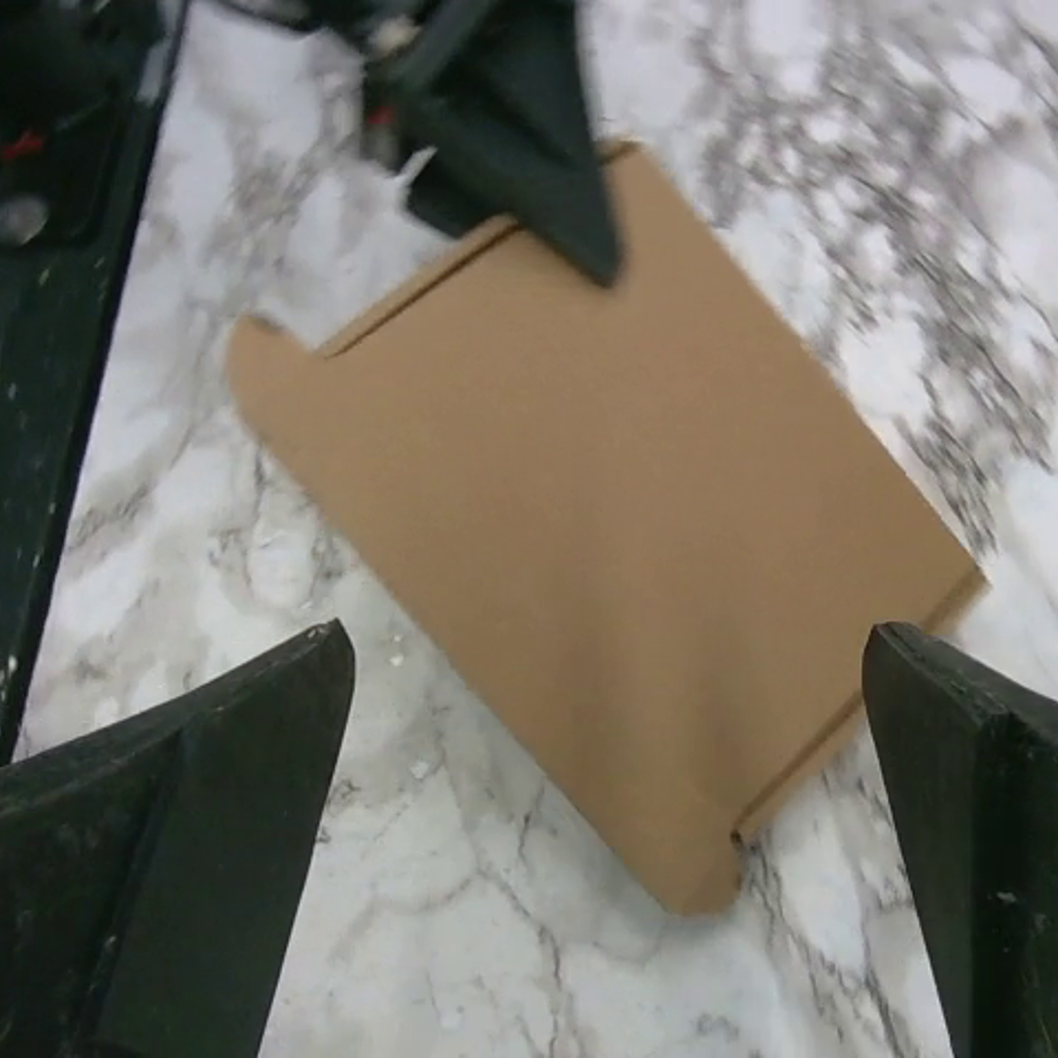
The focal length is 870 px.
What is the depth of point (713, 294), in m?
0.30
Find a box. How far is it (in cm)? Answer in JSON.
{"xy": [620, 494], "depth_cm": 27.8}
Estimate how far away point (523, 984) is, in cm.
28.5
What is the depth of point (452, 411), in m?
0.27
